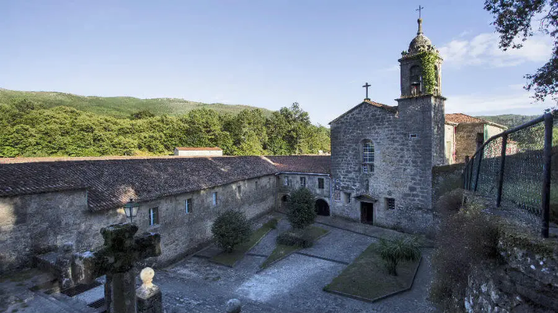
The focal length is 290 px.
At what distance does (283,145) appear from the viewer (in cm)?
5703

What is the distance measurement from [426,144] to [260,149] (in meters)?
35.8

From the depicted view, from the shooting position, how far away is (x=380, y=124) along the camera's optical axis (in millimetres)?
21688

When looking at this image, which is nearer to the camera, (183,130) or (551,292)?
(551,292)

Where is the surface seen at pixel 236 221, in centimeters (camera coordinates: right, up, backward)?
(-258, -395, -1738)

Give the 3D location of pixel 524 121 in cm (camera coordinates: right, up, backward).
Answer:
(371, 53, -432)

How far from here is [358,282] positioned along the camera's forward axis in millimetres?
13500

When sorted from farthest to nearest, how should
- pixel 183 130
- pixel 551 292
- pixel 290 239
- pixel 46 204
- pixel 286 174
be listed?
pixel 183 130
pixel 286 174
pixel 290 239
pixel 46 204
pixel 551 292

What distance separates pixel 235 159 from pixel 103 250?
2206 cm

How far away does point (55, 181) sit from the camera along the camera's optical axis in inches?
466

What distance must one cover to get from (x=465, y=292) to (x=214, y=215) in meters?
16.9

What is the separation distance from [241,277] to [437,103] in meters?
17.1

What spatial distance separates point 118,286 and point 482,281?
225 inches

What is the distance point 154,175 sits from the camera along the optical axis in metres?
17.5

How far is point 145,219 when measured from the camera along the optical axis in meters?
15.0

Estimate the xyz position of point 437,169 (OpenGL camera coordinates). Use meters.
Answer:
(10.68, -0.88, -19.31)

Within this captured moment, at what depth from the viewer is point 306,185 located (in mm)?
26547

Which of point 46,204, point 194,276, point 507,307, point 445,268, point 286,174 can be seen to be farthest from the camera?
point 286,174

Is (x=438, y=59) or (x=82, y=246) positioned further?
(x=438, y=59)

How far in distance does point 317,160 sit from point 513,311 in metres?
25.6

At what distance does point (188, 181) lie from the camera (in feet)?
60.3

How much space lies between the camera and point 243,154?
49562 millimetres

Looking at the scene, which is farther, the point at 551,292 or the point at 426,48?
the point at 426,48
